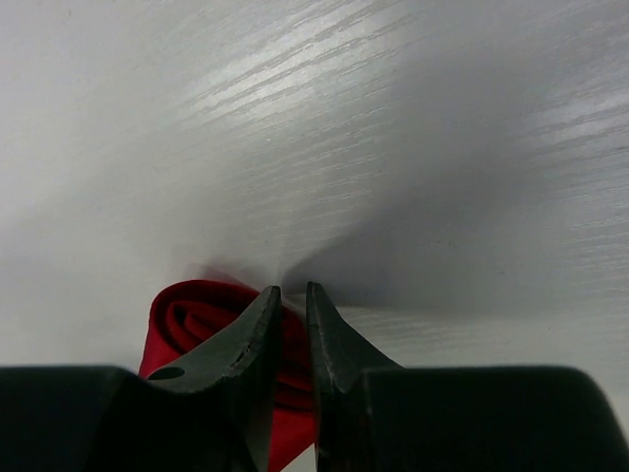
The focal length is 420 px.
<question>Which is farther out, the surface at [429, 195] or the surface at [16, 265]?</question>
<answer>the surface at [16, 265]</answer>
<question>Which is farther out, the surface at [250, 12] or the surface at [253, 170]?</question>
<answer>the surface at [253, 170]</answer>
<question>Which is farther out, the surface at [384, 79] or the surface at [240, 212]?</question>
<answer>the surface at [240, 212]</answer>
